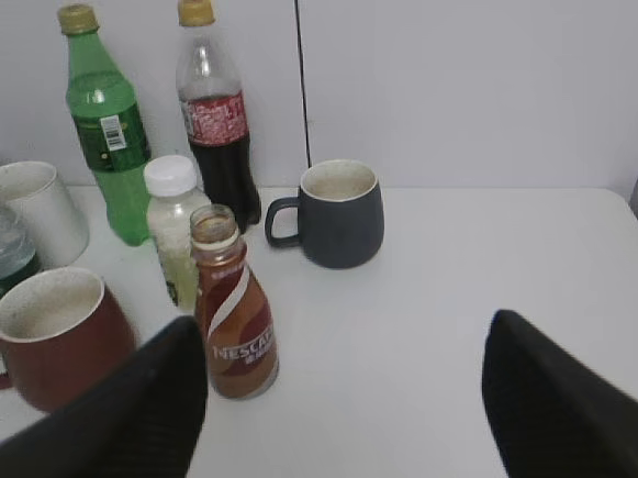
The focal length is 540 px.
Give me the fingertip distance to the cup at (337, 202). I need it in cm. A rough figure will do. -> It measures 37 cm.
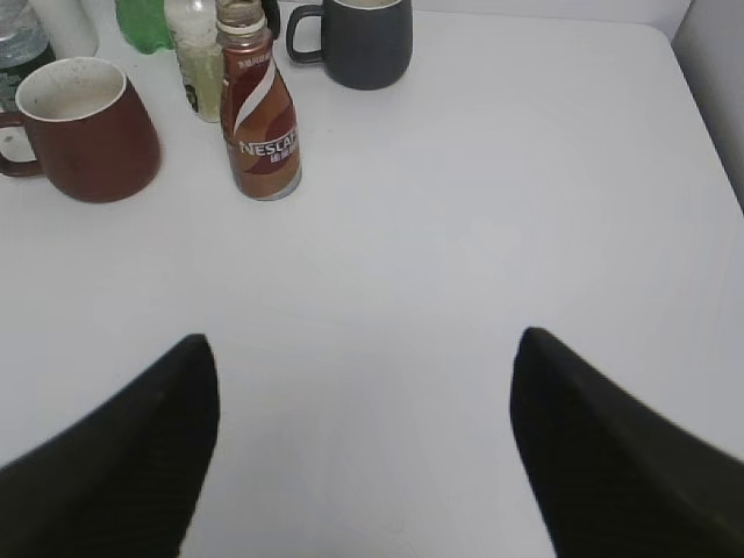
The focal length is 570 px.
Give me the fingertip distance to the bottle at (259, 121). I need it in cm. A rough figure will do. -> It measures 31 cm.
